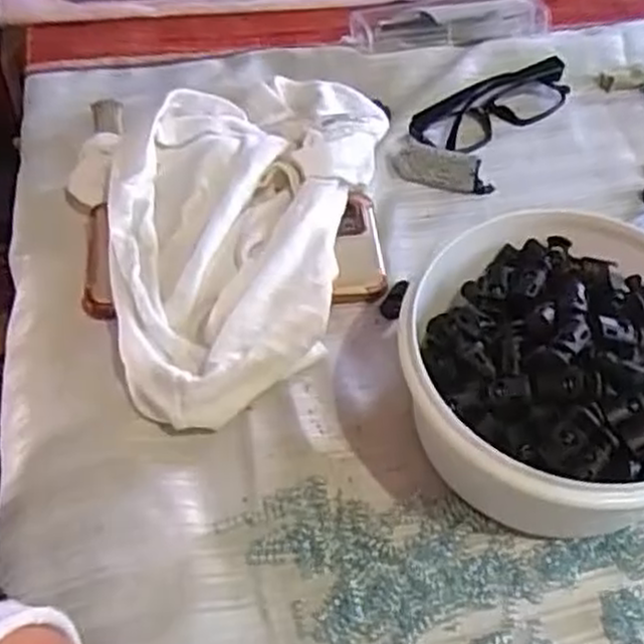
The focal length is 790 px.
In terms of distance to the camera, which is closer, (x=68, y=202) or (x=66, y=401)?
(x=66, y=401)

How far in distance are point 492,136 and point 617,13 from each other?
0.24 m

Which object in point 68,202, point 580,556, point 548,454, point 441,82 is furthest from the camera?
point 441,82

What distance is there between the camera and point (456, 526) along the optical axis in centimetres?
37.1

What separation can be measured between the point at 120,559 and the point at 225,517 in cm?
4.9

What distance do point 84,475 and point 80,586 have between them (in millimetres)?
57

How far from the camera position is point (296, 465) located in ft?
1.30

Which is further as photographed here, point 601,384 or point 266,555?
point 266,555

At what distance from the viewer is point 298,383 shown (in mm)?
427

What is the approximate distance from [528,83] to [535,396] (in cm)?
32.2

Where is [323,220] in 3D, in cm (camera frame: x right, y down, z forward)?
(0.2, -5.7, 44.4)

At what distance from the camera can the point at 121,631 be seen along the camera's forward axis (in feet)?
1.15

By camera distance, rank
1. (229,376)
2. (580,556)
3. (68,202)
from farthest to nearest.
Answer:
(68,202) > (229,376) > (580,556)

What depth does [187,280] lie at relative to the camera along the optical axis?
0.43 m

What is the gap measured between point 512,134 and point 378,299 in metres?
0.19

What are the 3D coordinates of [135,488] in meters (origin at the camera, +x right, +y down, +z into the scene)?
(-0.087, 0.079, 0.391)

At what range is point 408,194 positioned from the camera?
1.712 ft

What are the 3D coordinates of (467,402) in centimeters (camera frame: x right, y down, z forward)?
(6.7, 3.7, 35.4)

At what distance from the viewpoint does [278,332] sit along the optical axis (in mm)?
409

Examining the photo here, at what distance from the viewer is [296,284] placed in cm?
42.4

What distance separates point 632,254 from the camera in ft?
1.29

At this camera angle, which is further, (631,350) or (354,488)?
(354,488)

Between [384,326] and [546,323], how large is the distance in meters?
0.11
